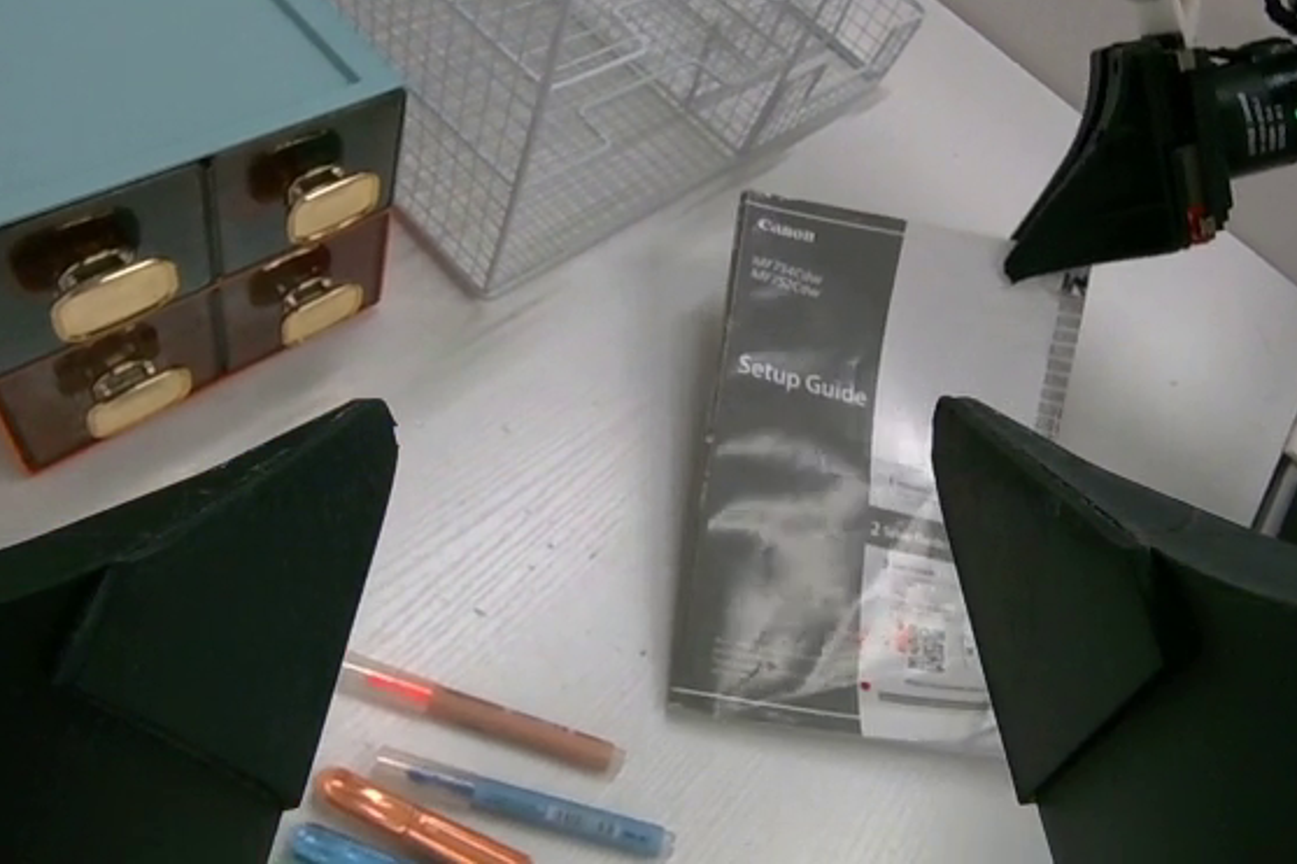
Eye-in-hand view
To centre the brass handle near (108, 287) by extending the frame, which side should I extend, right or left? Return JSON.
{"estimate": "left"}
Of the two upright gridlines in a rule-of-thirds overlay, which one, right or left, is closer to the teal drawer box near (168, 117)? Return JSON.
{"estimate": "left"}
